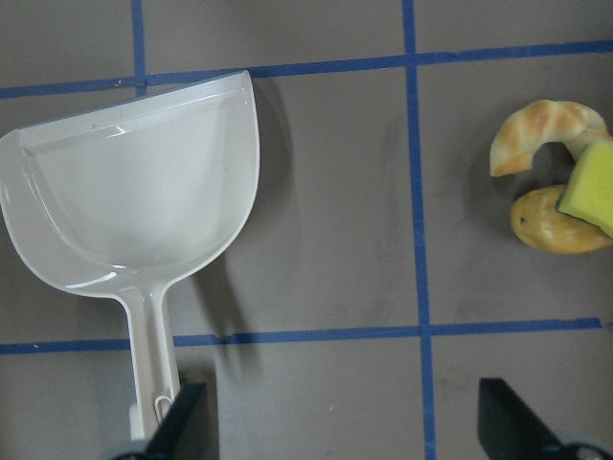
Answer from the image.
**Work out how far point (439,361) is from the camera's viewpoint.**
39.7 centimetres

**Find the depth of point (246,390).**
40.8 centimetres

**how far is it point (246,390) to point (416,81)**
31.4 centimetres

**How far away from the viewer does point (344,401) sit?**
40.3 centimetres

**In this picture, how far from the camera is point (416,81)?**
38.6 centimetres

